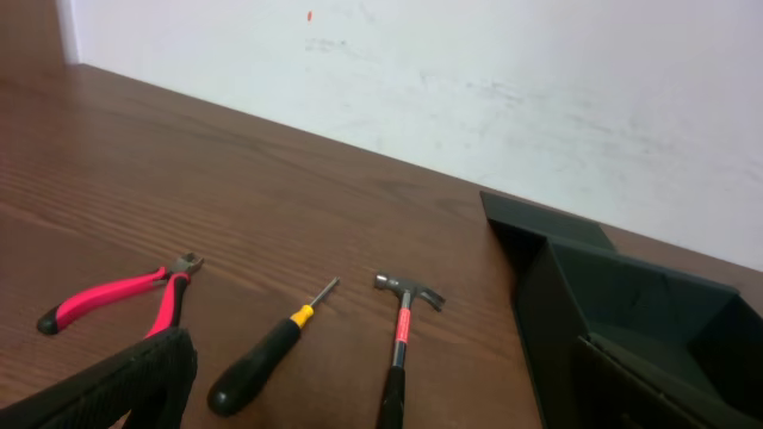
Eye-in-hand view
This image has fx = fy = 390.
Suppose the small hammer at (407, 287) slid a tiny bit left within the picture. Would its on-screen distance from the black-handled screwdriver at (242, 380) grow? no
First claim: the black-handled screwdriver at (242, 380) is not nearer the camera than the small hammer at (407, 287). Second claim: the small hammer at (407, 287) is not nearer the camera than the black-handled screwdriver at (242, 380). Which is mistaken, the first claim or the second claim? the first claim
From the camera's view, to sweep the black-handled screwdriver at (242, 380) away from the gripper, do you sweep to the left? yes
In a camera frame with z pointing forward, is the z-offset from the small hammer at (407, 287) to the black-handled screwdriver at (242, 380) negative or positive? negative
